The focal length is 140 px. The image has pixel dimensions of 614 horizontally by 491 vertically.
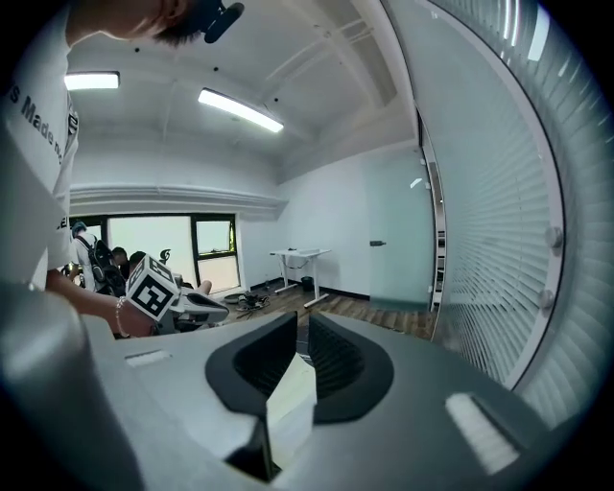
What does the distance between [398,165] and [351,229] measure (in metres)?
1.217

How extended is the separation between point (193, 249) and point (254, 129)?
268.5 centimetres

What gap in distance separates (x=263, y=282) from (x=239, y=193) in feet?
7.030

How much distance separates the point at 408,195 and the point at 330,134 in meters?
1.910

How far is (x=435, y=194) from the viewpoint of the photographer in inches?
60.08

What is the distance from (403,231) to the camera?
1.769 m

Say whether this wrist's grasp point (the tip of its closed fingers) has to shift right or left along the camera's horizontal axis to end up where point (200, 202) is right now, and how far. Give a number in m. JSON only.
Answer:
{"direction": "left", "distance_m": 1.994}

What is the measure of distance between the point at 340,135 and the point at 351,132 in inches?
9.23

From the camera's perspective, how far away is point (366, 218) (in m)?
2.174

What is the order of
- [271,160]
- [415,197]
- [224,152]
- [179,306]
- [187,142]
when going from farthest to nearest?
[271,160] > [224,152] > [187,142] > [415,197] > [179,306]

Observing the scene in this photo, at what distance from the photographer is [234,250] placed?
3189mm

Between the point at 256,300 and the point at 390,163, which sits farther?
the point at 256,300

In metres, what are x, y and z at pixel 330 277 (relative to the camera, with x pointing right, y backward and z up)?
(0.476, -2.753, -0.688)

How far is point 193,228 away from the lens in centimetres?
249.8

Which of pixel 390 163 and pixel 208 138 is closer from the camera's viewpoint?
pixel 390 163

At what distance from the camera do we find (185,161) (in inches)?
78.50

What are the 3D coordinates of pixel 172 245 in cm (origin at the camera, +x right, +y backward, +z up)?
(-257.2, -221.9, -7.3)

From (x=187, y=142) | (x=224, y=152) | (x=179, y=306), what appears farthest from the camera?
(x=224, y=152)

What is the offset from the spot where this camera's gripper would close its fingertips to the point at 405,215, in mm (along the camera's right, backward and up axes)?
(1354, -1628, 418)

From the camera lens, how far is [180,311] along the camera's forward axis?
18.0 centimetres

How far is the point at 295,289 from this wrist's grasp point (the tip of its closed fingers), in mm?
3193

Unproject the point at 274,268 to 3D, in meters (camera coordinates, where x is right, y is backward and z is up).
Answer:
(-0.804, -3.677, -0.669)

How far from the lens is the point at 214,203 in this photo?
2569mm

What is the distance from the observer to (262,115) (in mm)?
1509

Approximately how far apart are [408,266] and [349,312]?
107.8 cm

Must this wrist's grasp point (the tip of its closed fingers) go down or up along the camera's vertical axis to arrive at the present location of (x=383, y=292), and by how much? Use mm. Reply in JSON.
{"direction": "down", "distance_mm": 716}

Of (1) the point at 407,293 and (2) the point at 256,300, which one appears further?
(2) the point at 256,300
